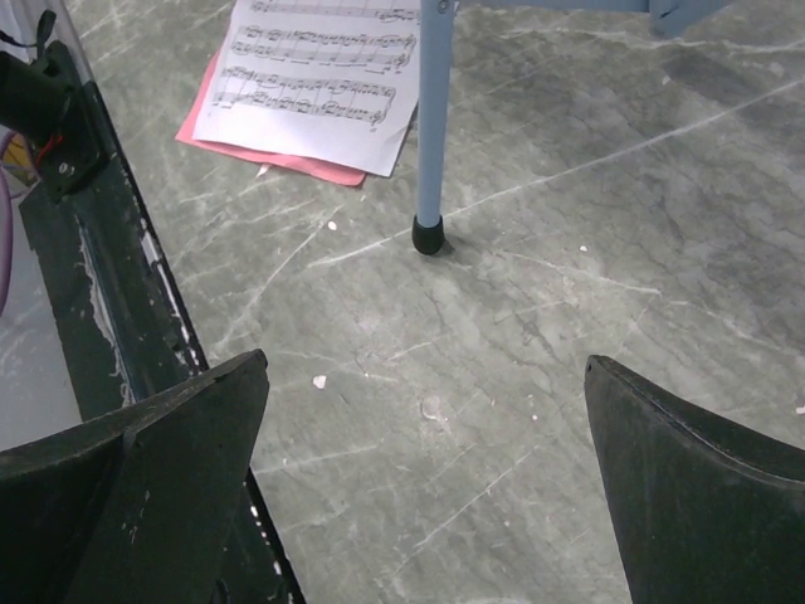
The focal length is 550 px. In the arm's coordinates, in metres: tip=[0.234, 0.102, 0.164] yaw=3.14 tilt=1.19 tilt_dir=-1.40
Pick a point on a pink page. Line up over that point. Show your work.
Pink page: at (341, 175)
Going straight down, the gripper lands at: (548, 411)
Offset right in the picture ≈ -0.137 m
Offset up in the picture ≈ 0.167 m
Picture right, in the arm's axes = (cos(yaw), sin(yaw)) = (cos(3.14), sin(3.14)) = (-1.000, 0.002)
Picture up, in the arm's axes = (-sin(yaw), cos(yaw)) = (-0.002, -1.000)
Move = offset right * picture right + offset up * picture up = -0.137 * (-1.000, 0.002) + 0.167 * (-0.002, -1.000) = (0.137, -0.167) m
Target = tip + move = (0.234, 0.102) + (0.137, -0.167) = (0.371, -0.065) m
Distance to move = sqrt(0.137^2 + (-0.167)^2) = 0.216 m
Lined up already (within 0.02 m)? 0.216 >= 0.02, so no
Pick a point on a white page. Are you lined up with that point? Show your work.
White page: at (312, 97)
Going straight down, the gripper lands at: (548, 411)
Offset right in the picture ≈ -0.162 m
Offset up in the picture ≈ 0.234 m
Picture right, in the arm's axes = (cos(yaw), sin(yaw)) = (cos(3.14), sin(3.14)) = (-1.000, 0.002)
Picture up, in the arm's axes = (-sin(yaw), cos(yaw)) = (-0.002, -1.000)
Move = offset right * picture right + offset up * picture up = -0.162 * (-1.000, 0.002) + 0.234 * (-0.002, -1.000) = (0.162, -0.234) m
Target = tip + move = (0.234, 0.102) + (0.162, -0.234) = (0.396, -0.132) m
Distance to move = sqrt(0.162^2 + (-0.234)^2) = 0.285 m
Lined up (within 0.02 m)? 0.285 >= 0.02, so no
